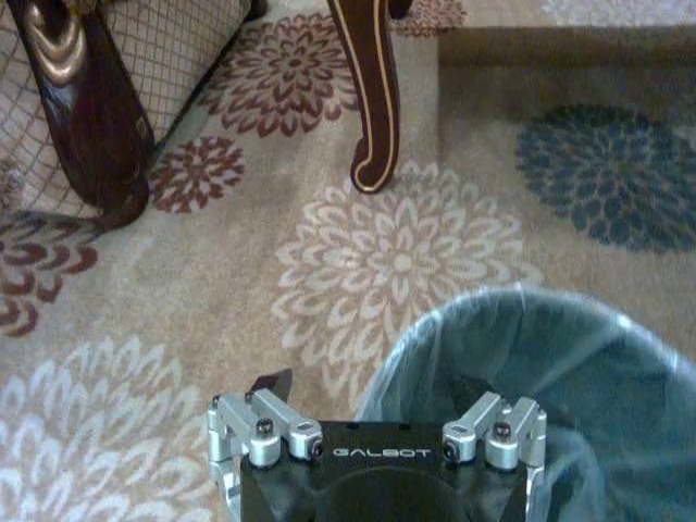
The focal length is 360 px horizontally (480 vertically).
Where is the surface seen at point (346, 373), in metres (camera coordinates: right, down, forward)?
(-0.009, 0.119, 0.515)

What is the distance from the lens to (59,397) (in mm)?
521

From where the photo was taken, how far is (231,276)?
628 mm

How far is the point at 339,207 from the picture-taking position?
706 mm

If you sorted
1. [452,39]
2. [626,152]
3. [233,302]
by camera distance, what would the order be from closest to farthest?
[233,302], [626,152], [452,39]

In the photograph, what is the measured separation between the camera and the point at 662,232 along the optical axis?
2.015 ft

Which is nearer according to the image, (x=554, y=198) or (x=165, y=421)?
(x=165, y=421)

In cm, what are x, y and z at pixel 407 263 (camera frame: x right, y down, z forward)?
(9.5, -0.1, 61.7)

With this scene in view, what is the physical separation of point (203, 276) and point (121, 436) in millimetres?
225

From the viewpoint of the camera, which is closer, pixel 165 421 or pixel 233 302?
pixel 165 421

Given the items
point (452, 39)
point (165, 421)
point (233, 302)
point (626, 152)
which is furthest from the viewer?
point (452, 39)

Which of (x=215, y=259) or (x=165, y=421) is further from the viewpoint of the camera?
(x=215, y=259)

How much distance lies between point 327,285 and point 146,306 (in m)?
0.312

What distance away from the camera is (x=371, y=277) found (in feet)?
1.984

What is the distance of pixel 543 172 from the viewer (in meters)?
0.718

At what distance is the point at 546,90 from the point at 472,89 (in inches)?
6.99

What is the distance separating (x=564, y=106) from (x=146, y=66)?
37.14 inches

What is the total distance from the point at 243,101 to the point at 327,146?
0.976ft

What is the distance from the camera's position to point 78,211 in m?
0.688

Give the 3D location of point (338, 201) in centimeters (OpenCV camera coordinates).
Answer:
(-2.8, -9.5, 71.6)

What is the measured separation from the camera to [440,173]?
29.19 inches

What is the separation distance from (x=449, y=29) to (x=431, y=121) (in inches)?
15.52

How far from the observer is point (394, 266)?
615mm
